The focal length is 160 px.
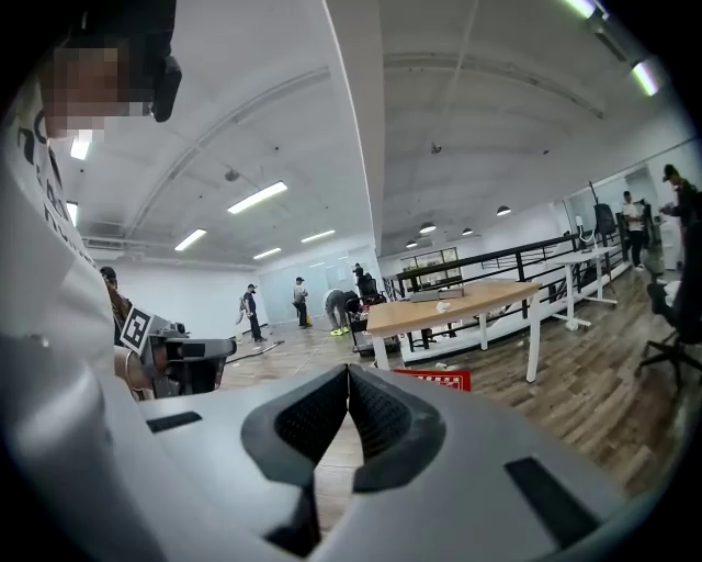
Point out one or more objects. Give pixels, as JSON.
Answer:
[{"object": "box", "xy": [440, 380]}]

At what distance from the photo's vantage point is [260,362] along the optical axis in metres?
2.56

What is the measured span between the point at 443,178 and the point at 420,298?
4.83 m

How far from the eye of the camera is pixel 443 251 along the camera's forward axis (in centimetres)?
646.6

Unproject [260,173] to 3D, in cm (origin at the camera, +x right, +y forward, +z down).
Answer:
(-184.2, 279.8, -223.4)

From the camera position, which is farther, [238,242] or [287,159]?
[238,242]

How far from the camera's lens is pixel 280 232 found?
18.396ft

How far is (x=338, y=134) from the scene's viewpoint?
235.7 cm

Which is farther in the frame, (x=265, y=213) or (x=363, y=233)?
(x=363, y=233)

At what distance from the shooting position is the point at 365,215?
18.482 feet

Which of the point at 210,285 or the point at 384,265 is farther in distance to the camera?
the point at 384,265

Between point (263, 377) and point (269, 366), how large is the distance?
0.38 m

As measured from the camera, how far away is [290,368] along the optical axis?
2.21m

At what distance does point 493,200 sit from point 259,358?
30.030 feet

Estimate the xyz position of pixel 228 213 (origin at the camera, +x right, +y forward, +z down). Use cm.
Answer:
(-323.4, 364.1, -184.4)

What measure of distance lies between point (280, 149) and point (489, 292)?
142.27 inches

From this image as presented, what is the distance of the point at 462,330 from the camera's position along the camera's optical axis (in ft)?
6.17

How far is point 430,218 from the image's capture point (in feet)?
20.12
